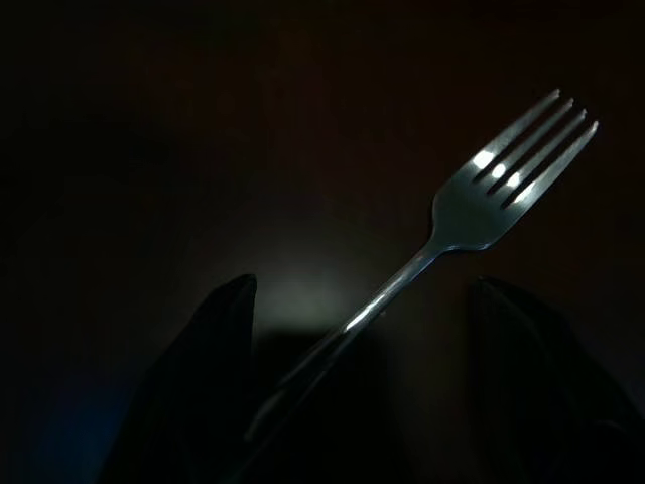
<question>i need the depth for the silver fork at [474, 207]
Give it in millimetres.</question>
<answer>114 millimetres</answer>
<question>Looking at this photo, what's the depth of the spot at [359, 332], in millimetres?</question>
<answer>104 millimetres</answer>
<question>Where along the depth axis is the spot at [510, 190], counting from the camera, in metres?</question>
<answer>0.114 metres</answer>
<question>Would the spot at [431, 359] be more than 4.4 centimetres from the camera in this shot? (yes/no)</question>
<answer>Yes</answer>
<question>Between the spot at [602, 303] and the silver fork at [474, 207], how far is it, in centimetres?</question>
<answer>3.8 centimetres</answer>
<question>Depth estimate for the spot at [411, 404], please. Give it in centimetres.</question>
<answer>9.9 centimetres</answer>
